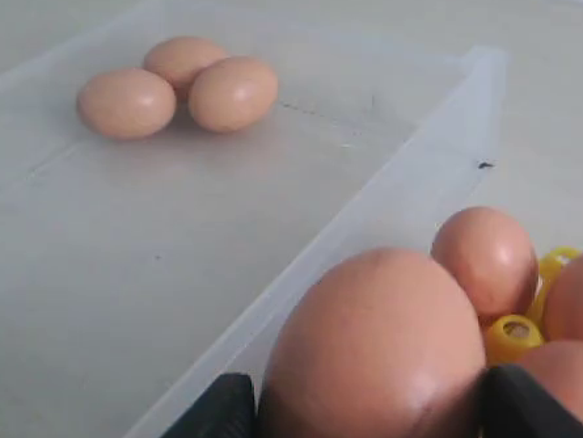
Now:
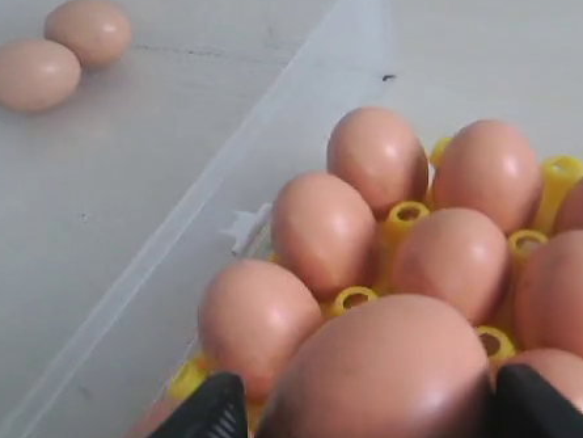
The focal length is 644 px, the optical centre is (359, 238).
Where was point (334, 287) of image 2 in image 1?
hidden
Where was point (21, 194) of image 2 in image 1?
[96, 222]
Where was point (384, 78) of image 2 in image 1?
[481, 165]
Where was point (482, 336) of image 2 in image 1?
out of view
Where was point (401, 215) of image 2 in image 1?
[505, 328]
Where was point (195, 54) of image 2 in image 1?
[290, 108]
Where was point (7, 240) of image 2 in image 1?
[74, 269]
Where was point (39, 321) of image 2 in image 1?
[95, 365]
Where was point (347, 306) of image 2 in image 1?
hidden
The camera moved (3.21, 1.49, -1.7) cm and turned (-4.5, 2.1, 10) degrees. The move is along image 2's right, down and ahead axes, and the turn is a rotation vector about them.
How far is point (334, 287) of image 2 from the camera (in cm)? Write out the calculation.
Same point in image 1: hidden, so can't triangulate
Depth by eye ≈ 24.1 cm
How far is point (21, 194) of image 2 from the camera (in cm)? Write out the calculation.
Same point in image 1: (96, 222)
Lens distortion: small
Corrected for the turn = (96, 222) rotated by (4.5, -2.1, -10) degrees = (64, 220)
Parallax in x = 64 - 21 = 43 px
Pixels from centre = 64 - 359 = -295 px
Depth = (focal length × move right - pixels from centre × move ahead) / parallax = (644 × 3.21 - (-295) × (-1.7)) / 43 = (2067.24 - 501.5) / 43 = 1565.74 / 43 = 36.4 cm
